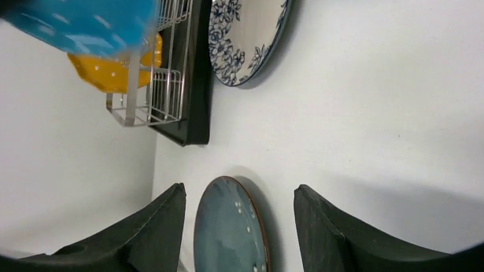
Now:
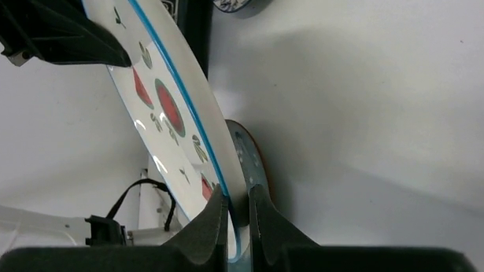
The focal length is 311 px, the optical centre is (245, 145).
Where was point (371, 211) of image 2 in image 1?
hidden
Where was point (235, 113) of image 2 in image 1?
[235, 167]
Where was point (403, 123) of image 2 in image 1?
[363, 192]
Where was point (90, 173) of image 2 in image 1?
[96, 212]
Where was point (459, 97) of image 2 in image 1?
[398, 179]
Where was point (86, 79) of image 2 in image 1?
[96, 125]
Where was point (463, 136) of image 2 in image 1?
[401, 207]
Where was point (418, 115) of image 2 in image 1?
[372, 188]
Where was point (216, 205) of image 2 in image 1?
on the gripper
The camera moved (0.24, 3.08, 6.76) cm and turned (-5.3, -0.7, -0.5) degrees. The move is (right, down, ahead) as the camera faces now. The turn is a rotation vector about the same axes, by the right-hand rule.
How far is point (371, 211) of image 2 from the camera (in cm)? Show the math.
Match in image 1: hidden, so can't triangulate
Estimated depth ≈ 21.3 cm
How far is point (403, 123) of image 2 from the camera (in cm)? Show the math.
Match in image 1: (363, 192)
Lens distortion: small
Corrected for the turn = (363, 192) rotated by (5.3, 0.7, 0.5) degrees = (366, 164)
Parallax in y = 164 - 123 = 41 px
Pixels from centre = 164 - 145 = 19 px
Depth = (focal length * move down - pixels from centre * move ahead) / parallax = (311 * 3.08 - 19 * 6.76) / 41 = (957.88 - 128.44) / 41 = 829.44 / 41 = 20.2 cm
